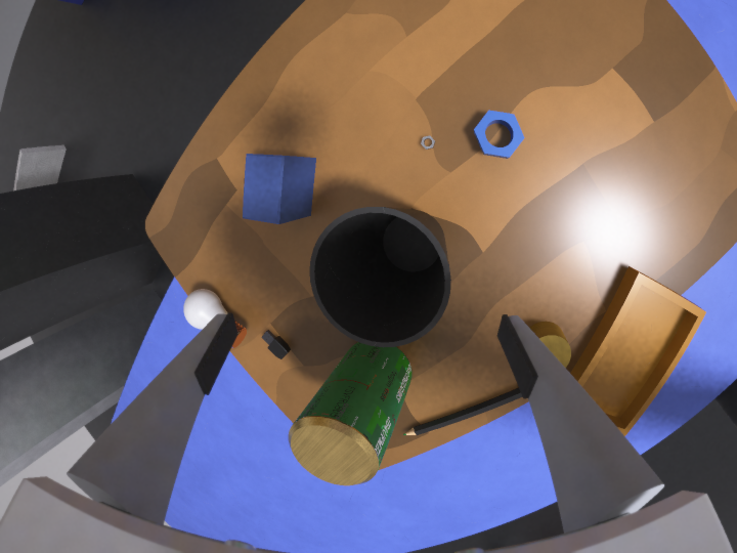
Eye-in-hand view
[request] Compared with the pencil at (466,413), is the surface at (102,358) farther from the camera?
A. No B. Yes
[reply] B
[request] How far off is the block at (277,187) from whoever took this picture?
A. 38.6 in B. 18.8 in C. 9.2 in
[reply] C
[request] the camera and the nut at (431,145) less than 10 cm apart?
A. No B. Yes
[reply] A
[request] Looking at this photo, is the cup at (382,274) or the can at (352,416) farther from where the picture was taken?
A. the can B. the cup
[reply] B
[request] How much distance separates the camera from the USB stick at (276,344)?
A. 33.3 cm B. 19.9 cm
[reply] A
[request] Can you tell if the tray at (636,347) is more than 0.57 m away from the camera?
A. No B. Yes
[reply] A
